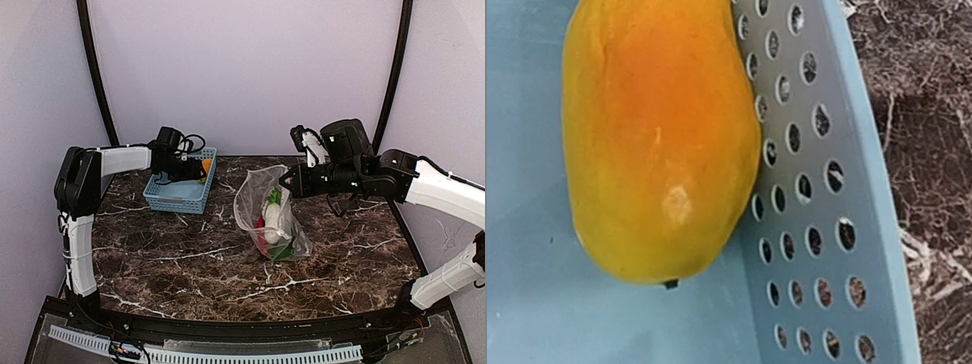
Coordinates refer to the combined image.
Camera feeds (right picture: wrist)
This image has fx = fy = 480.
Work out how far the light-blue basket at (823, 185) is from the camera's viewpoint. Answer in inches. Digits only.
5.0
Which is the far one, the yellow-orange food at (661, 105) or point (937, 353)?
point (937, 353)
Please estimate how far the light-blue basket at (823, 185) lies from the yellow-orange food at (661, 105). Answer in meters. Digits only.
0.048
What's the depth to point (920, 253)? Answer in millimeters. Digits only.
210
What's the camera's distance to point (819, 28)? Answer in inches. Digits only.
4.7
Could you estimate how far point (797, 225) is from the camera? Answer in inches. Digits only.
5.5
